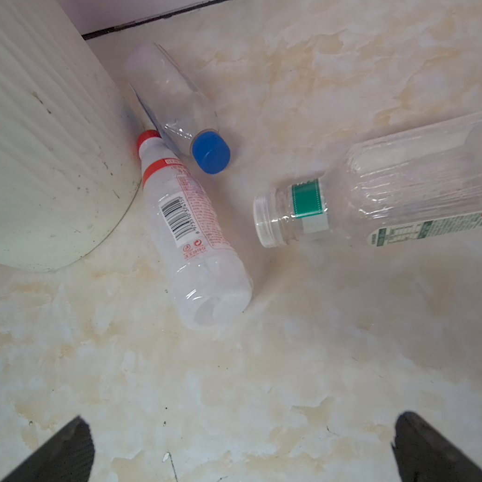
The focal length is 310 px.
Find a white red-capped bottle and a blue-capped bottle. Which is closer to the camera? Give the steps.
White red-capped bottle: at (206, 273), depth ~ 20.5 cm
Blue-capped bottle: at (178, 109), depth ~ 28.3 cm
Comparison: 20.5 < 28.3
Closer: white red-capped bottle
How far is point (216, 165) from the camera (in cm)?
28.0
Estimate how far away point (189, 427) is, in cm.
23.6
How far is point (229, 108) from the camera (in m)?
0.33
